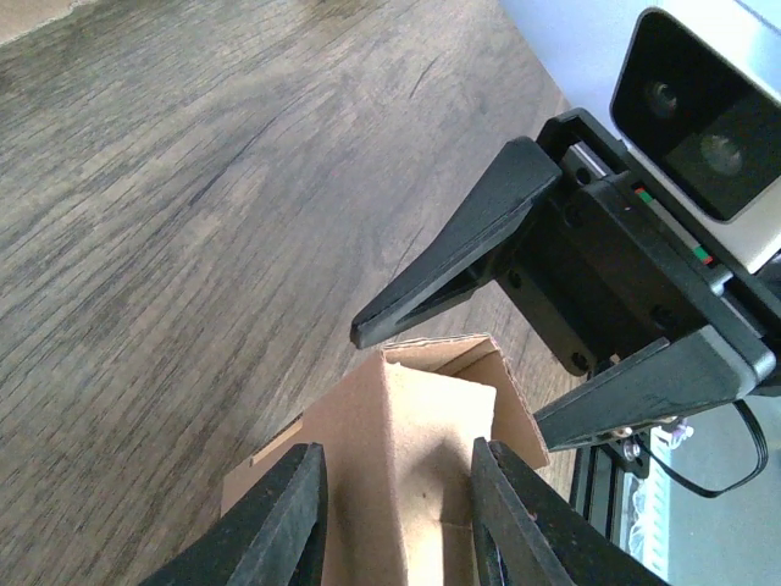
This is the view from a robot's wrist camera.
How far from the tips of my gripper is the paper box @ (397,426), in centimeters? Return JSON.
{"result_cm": 1.5}
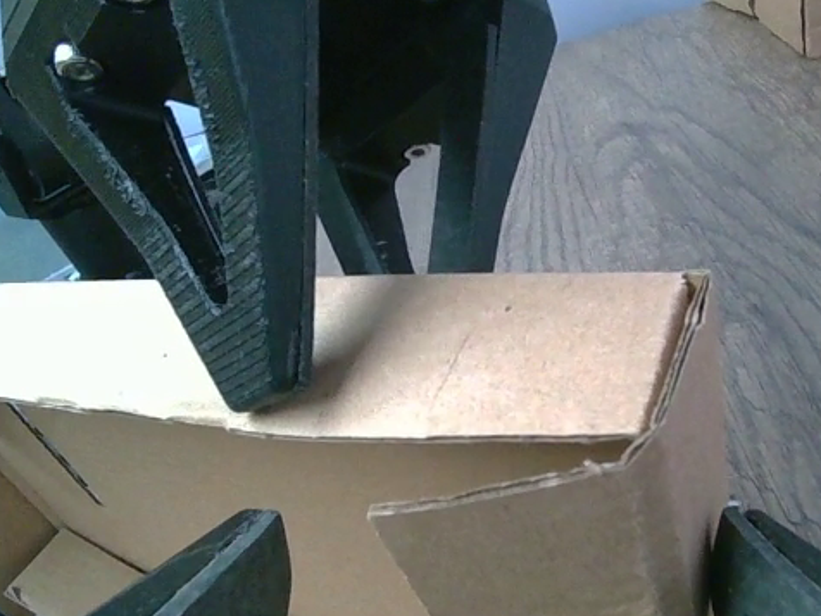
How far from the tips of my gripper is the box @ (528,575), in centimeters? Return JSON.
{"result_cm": 1.1}
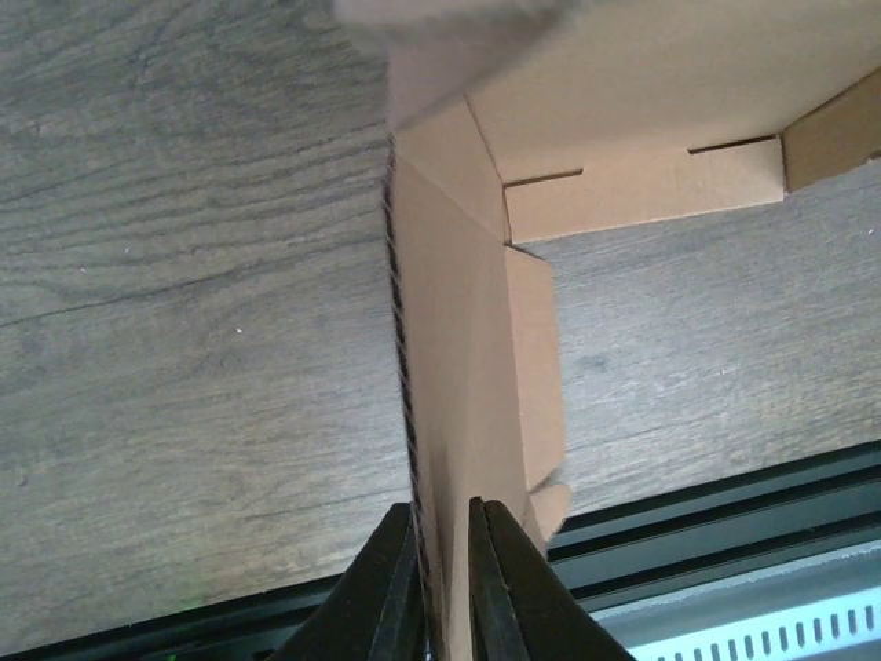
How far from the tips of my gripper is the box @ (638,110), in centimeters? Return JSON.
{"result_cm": 15.9}
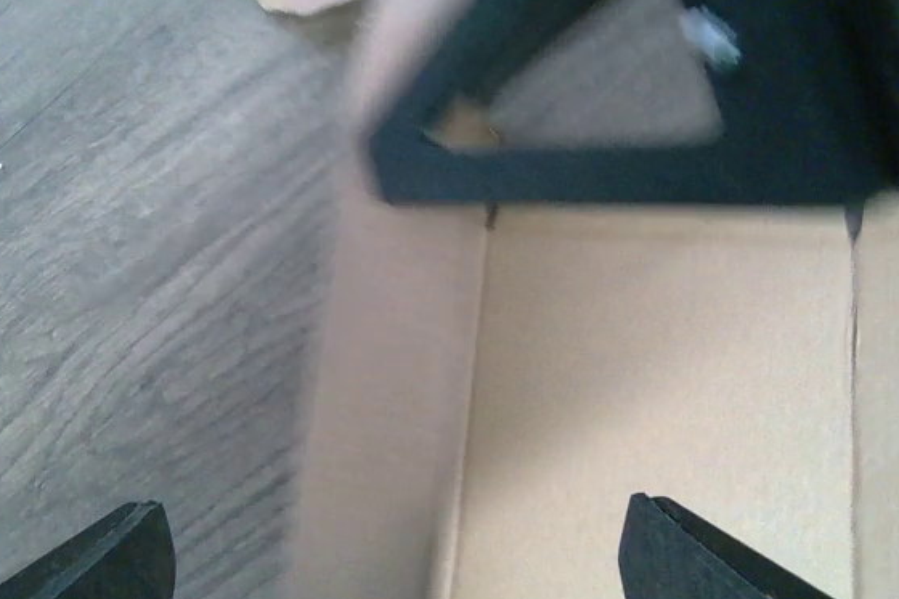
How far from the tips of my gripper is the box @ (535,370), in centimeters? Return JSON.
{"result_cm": 16.0}
